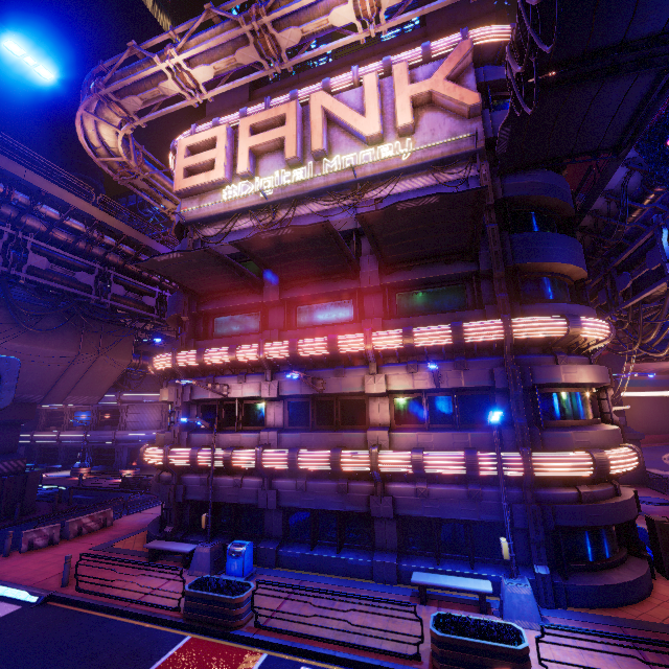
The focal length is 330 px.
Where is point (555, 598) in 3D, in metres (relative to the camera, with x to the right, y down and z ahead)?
(7.04, 8.41, 10.66)

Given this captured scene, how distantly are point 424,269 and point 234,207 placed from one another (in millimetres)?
10283

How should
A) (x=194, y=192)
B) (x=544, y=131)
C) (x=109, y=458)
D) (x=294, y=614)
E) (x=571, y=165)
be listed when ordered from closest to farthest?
(x=294, y=614)
(x=544, y=131)
(x=194, y=192)
(x=109, y=458)
(x=571, y=165)

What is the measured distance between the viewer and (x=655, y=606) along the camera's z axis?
1053 cm

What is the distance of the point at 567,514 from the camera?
36.6ft

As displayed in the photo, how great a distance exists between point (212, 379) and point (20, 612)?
33.2ft

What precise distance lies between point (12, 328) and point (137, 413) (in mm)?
25489

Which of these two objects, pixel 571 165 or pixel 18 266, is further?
pixel 571 165

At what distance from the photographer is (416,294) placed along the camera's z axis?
15047mm

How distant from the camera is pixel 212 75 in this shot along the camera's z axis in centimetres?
1773

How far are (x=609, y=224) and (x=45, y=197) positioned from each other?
29.4 m

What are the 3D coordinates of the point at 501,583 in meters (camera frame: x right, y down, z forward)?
(5.37, 8.02, 10.77)

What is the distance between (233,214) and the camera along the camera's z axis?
58.6ft

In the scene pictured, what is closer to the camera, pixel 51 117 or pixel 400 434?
pixel 400 434

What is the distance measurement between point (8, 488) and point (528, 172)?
35151 mm

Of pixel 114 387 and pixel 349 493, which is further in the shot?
pixel 114 387

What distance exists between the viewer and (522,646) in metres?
7.73

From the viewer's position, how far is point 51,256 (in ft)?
67.3

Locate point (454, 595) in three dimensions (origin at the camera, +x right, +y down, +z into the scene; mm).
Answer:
(4092, 8918, 11438)

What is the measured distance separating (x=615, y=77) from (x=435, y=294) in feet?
27.6

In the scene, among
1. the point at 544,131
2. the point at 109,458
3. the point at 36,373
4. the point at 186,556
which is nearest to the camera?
the point at 544,131

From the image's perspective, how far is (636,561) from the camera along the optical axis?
1195 cm

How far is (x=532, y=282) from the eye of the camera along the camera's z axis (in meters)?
13.8
